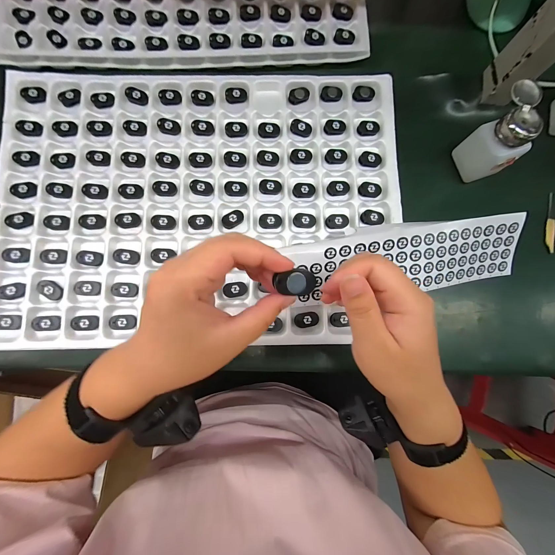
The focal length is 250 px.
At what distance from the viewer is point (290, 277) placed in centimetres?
16.3

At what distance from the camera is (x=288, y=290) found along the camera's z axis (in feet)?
0.536

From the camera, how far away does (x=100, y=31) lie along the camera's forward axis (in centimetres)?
34.2

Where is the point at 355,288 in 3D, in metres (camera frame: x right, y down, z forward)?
(0.050, 0.007, 0.155)

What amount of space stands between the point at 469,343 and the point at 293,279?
0.913 feet

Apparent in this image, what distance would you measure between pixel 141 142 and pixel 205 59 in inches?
5.94

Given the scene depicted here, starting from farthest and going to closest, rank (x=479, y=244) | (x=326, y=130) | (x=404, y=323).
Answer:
(x=326, y=130), (x=479, y=244), (x=404, y=323)

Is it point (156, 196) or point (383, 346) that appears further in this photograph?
point (156, 196)

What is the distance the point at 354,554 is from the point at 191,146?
443mm

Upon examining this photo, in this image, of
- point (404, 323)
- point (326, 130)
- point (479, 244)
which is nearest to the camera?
point (404, 323)

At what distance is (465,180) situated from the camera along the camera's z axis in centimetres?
33.3

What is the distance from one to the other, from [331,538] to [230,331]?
0.193 meters

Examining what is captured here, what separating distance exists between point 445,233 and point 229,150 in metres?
0.286

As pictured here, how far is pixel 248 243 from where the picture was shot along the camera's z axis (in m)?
0.146

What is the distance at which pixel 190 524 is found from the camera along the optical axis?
0.178 m

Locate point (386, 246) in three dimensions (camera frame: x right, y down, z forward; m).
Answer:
(0.123, -0.035, 0.277)

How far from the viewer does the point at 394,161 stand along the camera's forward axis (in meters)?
0.323

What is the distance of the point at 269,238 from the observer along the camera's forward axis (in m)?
0.314

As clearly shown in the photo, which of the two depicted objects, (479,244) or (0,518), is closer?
(0,518)

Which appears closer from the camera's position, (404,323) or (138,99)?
(404,323)

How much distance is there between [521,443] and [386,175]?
32.57 inches

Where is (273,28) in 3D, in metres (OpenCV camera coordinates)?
(-0.005, -0.344, 0.348)

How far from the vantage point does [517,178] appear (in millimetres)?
395
